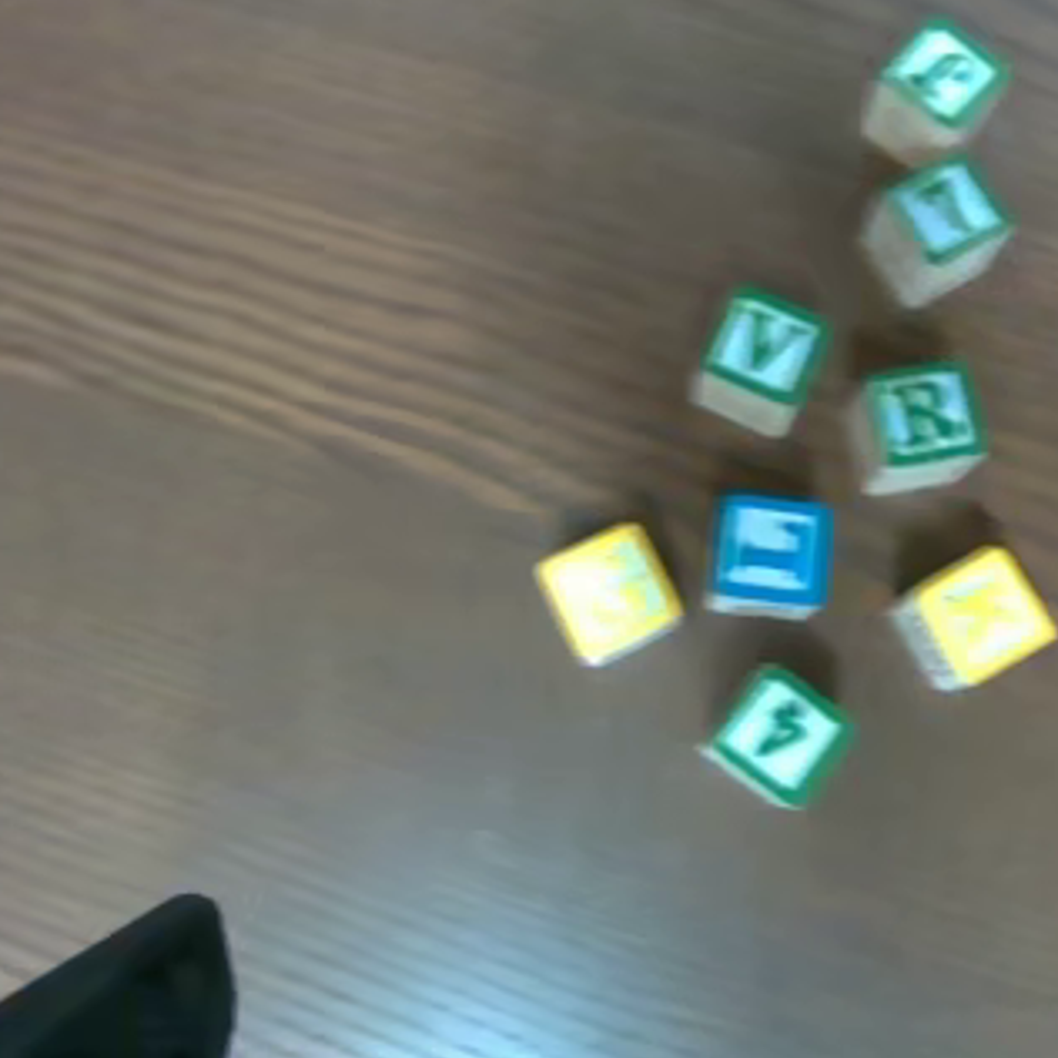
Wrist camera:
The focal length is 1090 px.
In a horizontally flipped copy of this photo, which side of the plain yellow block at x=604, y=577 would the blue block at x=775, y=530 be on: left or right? Left.
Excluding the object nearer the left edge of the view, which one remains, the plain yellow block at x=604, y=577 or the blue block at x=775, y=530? The blue block.
